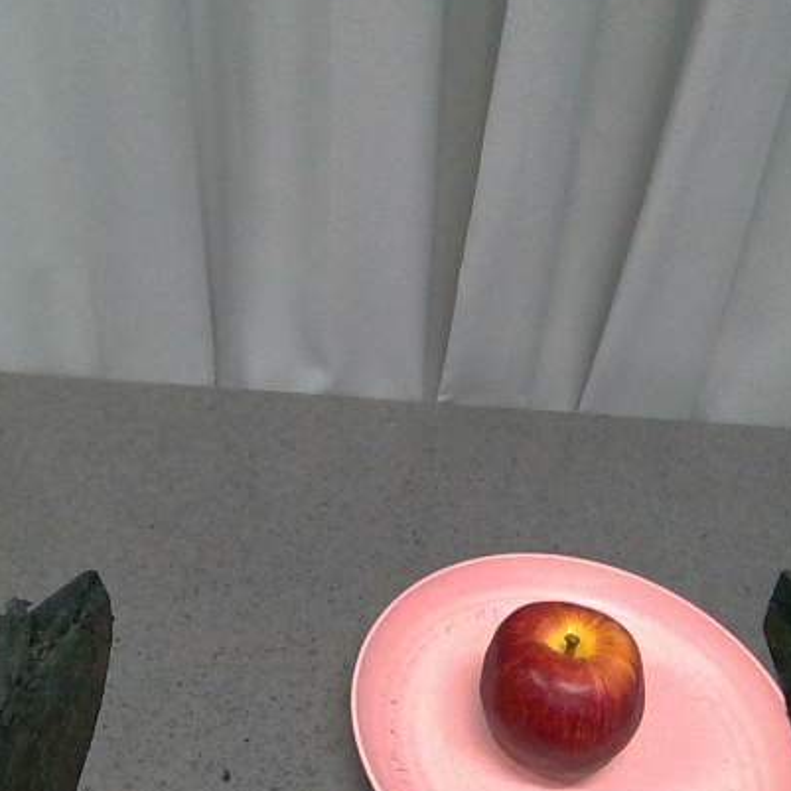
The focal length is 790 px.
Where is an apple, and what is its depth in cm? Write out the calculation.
Location: (563, 667)
Edges: (523, 766), (600, 612)
Apparent span = √((600 − 523)² + (766 − 612)²) = 172 px
Real span ≈ 8.1 cm
Distance from the camera = focal length × real span ÷ apparent span = 790 × 8.1 ÷ 172 = 37.2 cm
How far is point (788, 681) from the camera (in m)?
0.094
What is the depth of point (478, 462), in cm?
63.1
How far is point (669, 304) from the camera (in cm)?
63.7
